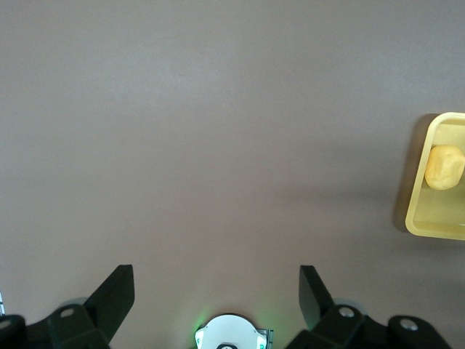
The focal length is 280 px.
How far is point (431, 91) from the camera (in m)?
0.553
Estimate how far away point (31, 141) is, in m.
0.666
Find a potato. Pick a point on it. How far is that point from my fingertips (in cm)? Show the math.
Where the fingertips would meet: pixel (217, 284), depth ≈ 16.4 cm
Potato: pixel (446, 161), depth ≈ 55.0 cm
Forward = object depth - fingertip depth = 55.0 - 16.4 = 38.6 cm
Right of the fingertips ≈ 42.8 cm
Down from the fingertips ≈ -9.3 cm
Distance = √(forward² + right² + down²) = √(38.6² + 42.8² + (-9.3)²) = 58.4 cm
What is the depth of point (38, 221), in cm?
71.9
